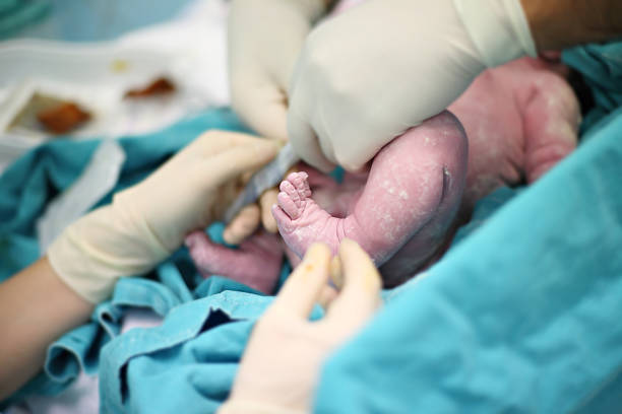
Tell me the distance from the viewpoint to the white latex glove seen at column 156, row 212. Roughly is fine.
Answer:
The z-distance from the camera to the white latex glove seen at column 156, row 212 is 50 centimetres.
